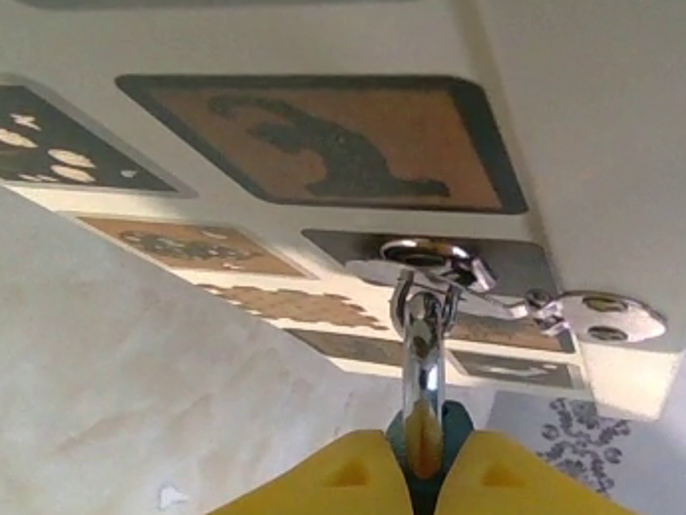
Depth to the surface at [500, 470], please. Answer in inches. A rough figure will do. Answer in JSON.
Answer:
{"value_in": 3}
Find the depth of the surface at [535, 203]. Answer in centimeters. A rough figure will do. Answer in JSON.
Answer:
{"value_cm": 7}
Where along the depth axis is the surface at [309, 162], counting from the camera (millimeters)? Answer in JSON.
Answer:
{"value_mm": 70}
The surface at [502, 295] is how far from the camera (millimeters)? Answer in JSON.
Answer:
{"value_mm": 94}
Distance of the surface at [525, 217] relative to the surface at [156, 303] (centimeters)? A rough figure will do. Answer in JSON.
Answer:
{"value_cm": 15}
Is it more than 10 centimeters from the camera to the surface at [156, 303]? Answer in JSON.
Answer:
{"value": true}
